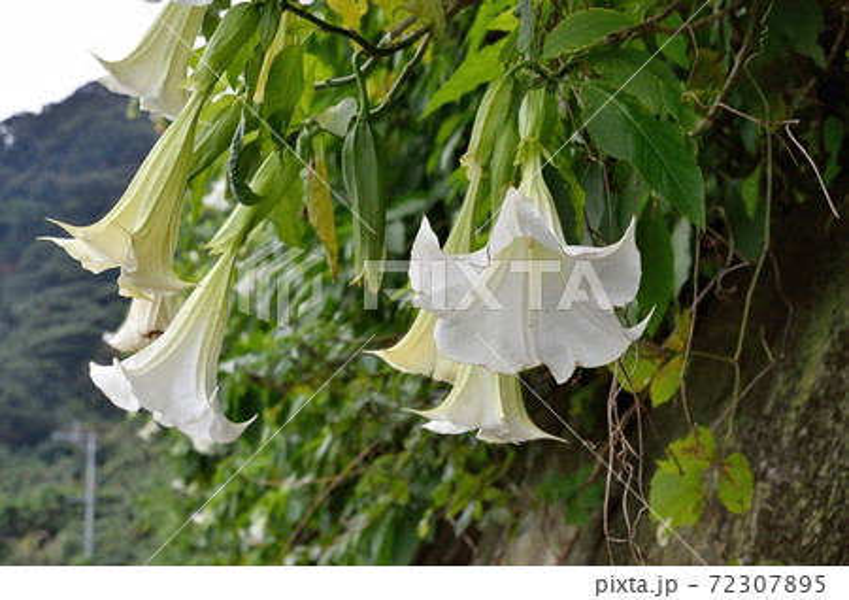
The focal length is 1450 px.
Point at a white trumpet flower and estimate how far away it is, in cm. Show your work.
Position in the image: (527, 295)
Endpoints: (412, 283), (646, 321)
Apparent size = √((646 − 412)² + (321 − 283)²) = 237 px
Actual size ≈ 17.7 cm
Distance from the camera = focal length × actual size / apparent size = 1450 × 17.7 / 237 = 108.3 cm
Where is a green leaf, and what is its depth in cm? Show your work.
Position in the image: (646, 148)
Endpoints: (582, 87), (702, 204)
Apparent size = √((702 − 582)² + (204 − 87)²) = 168 px
Actual size ≈ 14.3 cm
Distance from the camera = focal length × actual size / apparent size = 1450 × 14.3 / 168 = 123.4 cm
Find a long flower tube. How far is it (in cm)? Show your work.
Position in the image: (144, 217)
Endpoints: (119, 289), (204, 91)
Apparent size = √((204 − 119)² + (289 − 91)²) = 215 px
Actual size ≈ 17.4 cm
Distance from the camera = focal length × actual size / apparent size = 1450 × 17.4 / 215 = 117.3 cm
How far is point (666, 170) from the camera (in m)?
1.24
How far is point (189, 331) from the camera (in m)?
1.22
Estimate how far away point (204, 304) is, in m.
1.23
